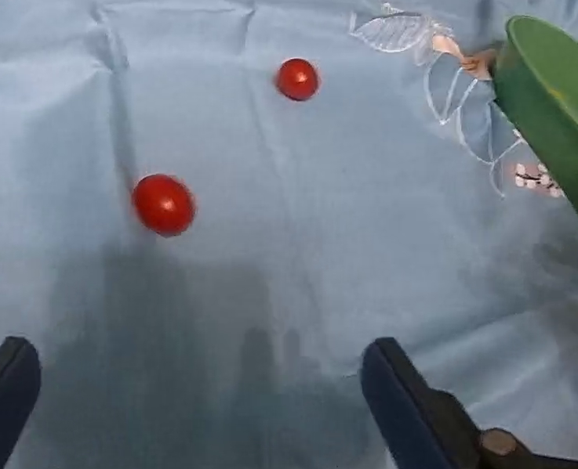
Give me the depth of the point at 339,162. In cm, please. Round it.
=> Approximately 29 cm
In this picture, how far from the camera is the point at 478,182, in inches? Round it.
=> Approximately 12 in
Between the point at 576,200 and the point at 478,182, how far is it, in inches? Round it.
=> Approximately 3 in
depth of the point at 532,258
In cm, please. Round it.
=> Approximately 28 cm
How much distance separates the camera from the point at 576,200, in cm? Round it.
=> Approximately 31 cm
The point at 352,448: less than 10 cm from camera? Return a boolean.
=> False
